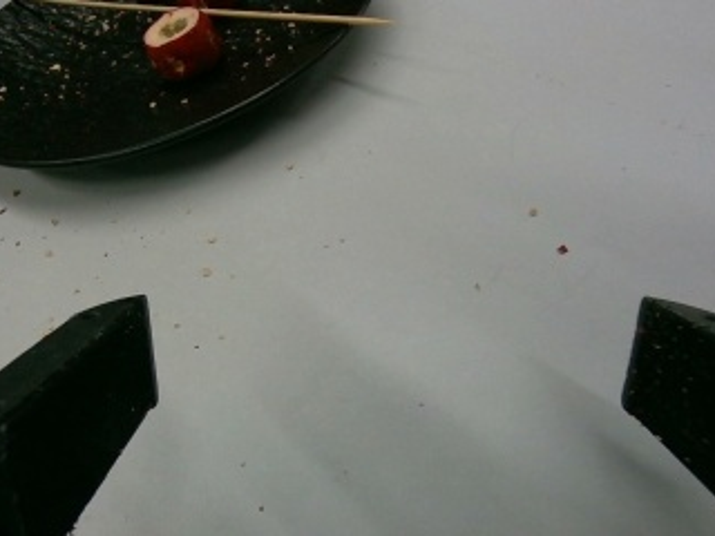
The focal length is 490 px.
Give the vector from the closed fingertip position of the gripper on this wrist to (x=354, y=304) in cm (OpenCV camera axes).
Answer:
(-0.6, 0.4, 2.5)

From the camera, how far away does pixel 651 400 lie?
8.5cm

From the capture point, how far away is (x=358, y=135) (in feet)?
0.587

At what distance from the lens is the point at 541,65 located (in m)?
0.184

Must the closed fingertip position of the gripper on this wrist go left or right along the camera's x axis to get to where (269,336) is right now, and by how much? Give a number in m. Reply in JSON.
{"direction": "left", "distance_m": 0.030}

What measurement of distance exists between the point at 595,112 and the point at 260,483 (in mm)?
155

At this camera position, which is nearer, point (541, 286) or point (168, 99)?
point (541, 286)

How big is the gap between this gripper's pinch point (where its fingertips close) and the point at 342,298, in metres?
0.029

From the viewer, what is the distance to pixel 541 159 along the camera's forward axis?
0.515 feet

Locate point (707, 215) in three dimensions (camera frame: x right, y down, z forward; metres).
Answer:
(0.096, -0.014, 0.135)

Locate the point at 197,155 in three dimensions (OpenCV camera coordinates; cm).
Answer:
(-6.3, -4.4, 18.9)

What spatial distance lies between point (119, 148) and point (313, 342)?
0.096 meters

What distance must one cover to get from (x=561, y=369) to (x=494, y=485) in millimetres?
32

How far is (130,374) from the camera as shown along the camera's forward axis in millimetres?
78

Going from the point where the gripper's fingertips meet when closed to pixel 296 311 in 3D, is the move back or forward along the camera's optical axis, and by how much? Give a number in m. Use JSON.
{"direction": "forward", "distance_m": 0.027}

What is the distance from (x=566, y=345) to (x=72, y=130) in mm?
191

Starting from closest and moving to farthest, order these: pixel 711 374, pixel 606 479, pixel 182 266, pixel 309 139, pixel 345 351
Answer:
pixel 711 374
pixel 606 479
pixel 345 351
pixel 182 266
pixel 309 139

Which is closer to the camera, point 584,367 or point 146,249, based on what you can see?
point 584,367

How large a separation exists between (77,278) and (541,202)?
0.504 feet

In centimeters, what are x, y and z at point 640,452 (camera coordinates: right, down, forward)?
(6.0, 4.0, 10.5)

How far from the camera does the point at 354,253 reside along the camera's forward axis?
14.9 centimetres

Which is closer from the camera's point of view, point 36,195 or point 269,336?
point 269,336

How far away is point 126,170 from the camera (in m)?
0.190

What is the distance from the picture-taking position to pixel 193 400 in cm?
12.9

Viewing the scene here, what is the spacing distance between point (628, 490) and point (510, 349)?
3.8 cm

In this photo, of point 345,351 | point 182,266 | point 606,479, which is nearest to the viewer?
point 606,479

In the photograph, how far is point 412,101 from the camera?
0.606 ft
